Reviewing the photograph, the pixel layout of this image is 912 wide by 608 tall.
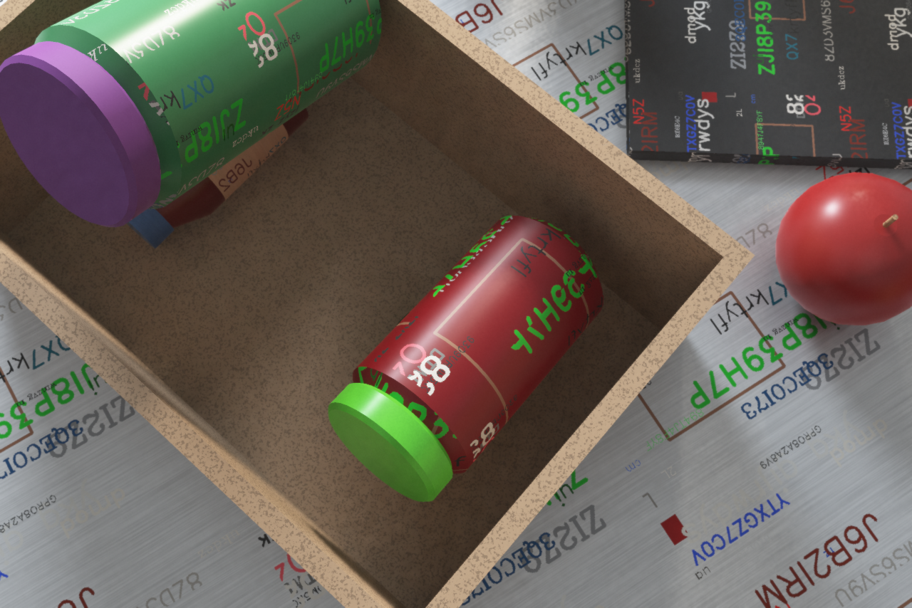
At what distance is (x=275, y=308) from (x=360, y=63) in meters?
0.138

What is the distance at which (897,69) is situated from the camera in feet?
1.728

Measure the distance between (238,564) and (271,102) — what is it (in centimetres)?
22.2

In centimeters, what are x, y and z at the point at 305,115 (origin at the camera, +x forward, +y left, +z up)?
(50.0, 7.6, 9.6)

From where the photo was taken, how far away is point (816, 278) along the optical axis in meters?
0.453

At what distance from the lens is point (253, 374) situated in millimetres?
486

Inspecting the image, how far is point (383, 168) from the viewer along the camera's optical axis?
0.516 meters

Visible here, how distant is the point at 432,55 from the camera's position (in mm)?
429

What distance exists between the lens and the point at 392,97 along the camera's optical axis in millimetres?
508

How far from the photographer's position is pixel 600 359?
0.490 m

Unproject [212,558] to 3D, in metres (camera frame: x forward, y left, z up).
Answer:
(0.466, 0.115, -0.120)

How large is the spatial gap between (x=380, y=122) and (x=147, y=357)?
17.0 centimetres

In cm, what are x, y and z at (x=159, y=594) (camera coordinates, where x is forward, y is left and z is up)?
(46.1, 13.8, -13.6)

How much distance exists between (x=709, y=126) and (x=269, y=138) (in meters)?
0.227

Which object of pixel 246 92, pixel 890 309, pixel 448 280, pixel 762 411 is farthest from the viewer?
pixel 762 411

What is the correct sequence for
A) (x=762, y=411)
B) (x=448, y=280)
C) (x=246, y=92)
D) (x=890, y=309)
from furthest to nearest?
1. (x=762, y=411)
2. (x=890, y=309)
3. (x=448, y=280)
4. (x=246, y=92)

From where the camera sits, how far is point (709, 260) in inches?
15.45

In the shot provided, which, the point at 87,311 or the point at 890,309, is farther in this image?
the point at 87,311

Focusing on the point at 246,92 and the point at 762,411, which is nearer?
the point at 246,92

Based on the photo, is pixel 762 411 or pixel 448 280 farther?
pixel 762 411

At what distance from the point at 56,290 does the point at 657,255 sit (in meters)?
0.267

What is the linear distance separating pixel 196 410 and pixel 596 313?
200 millimetres

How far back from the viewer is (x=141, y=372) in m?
0.412
